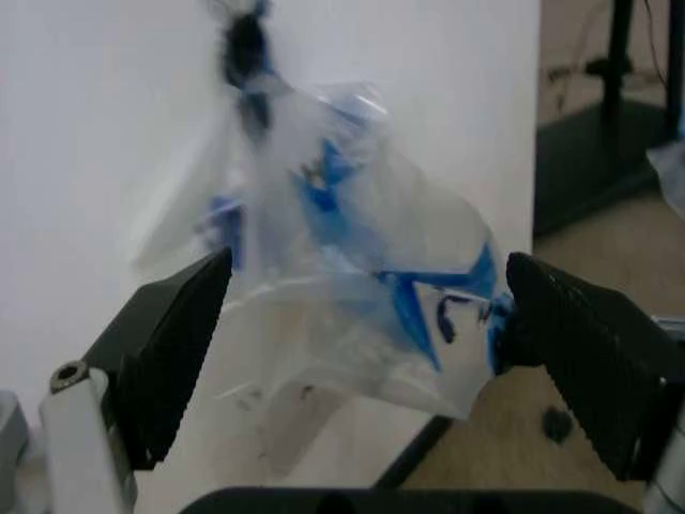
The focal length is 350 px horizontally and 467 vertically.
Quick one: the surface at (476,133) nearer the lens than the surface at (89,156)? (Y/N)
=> N
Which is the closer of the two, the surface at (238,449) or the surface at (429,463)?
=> surface at (238,449)
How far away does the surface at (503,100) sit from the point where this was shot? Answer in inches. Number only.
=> 22.4
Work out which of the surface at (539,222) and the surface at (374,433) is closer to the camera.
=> surface at (374,433)
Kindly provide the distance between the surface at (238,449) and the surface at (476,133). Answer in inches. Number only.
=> 18.9
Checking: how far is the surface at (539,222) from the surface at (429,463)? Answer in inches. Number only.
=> 25.1
